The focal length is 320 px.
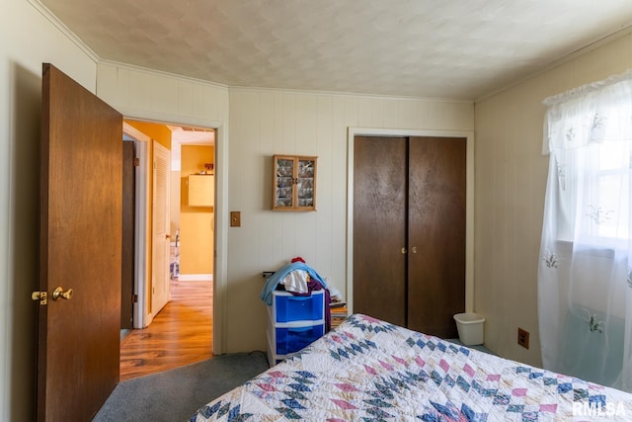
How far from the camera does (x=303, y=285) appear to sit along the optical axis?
234 centimetres

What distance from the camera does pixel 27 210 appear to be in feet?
5.29

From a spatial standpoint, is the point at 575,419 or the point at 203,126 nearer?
the point at 575,419

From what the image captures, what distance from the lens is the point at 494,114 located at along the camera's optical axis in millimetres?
2840

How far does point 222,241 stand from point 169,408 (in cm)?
121

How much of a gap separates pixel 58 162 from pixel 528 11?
2.47 metres

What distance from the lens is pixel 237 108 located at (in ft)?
9.08

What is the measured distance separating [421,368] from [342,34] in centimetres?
183

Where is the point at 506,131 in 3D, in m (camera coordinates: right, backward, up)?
(1.60, -2.71, 0.67)

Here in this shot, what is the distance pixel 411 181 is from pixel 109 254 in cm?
250

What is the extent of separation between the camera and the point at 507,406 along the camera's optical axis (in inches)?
45.7

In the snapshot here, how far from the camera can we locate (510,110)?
267 centimetres

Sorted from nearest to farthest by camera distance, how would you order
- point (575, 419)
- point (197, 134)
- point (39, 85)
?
point (575, 419) → point (39, 85) → point (197, 134)

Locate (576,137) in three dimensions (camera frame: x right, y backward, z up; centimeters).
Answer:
(165, -203, 46)

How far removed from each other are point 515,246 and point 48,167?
313 cm

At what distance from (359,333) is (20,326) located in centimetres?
168

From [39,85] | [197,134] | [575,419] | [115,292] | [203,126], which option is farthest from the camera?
[197,134]

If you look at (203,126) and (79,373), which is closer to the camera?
(79,373)

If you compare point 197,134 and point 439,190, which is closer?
point 439,190

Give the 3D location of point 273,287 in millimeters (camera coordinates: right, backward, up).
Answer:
(-320, -2389, -566)

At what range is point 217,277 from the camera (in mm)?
2719

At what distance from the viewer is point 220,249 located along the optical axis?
2.71 m

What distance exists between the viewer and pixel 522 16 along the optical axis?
170cm
